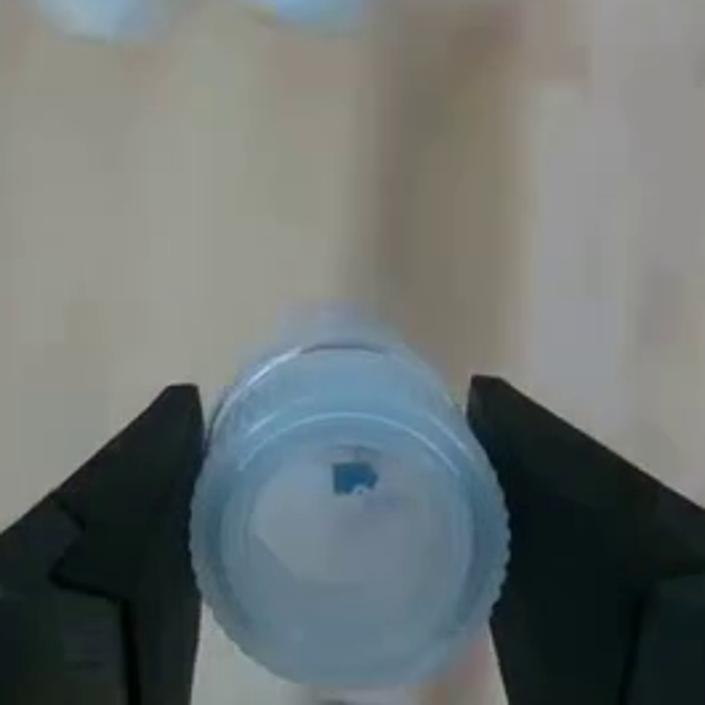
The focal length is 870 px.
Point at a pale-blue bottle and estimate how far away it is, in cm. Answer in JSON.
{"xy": [347, 528], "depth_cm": 8.4}
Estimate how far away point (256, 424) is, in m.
0.084
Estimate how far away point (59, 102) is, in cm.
27.2
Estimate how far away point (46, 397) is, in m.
0.236
